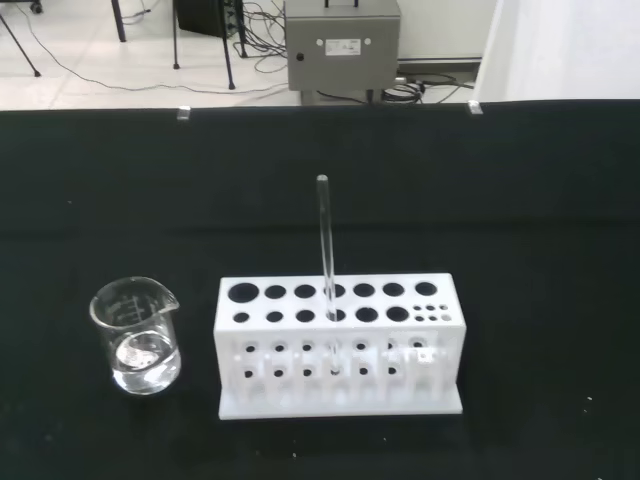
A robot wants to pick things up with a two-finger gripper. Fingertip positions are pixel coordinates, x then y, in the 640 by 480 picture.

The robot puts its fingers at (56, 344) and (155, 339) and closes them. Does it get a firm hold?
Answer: No

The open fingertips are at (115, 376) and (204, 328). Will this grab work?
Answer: No

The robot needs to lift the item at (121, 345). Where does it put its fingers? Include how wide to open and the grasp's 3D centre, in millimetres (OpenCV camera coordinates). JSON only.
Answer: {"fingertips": [[89, 337], [186, 308]], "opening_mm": 90, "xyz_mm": [-174, 77, 580]}

